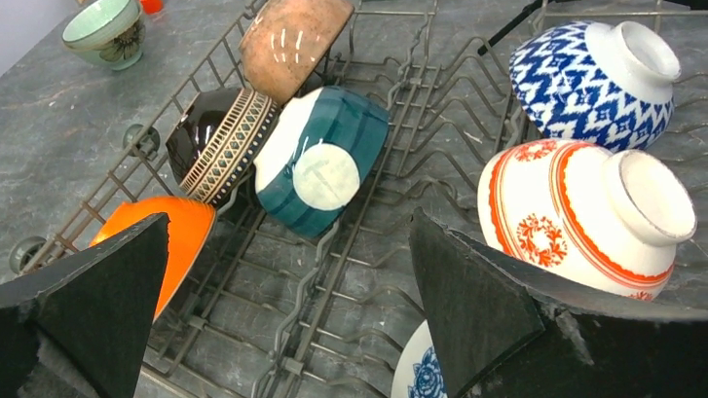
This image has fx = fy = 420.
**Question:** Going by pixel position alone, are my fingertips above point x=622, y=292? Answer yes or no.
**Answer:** Yes.

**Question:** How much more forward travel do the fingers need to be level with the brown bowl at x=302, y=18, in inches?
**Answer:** 9.4

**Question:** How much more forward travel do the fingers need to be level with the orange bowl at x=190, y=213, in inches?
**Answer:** 3.1

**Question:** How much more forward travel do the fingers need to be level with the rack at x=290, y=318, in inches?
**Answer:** 0.8

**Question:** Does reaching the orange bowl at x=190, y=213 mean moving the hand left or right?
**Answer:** left

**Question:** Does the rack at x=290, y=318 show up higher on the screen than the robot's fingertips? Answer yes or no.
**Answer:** No.

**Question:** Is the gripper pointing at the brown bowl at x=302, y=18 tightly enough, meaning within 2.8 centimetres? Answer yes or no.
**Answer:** No.

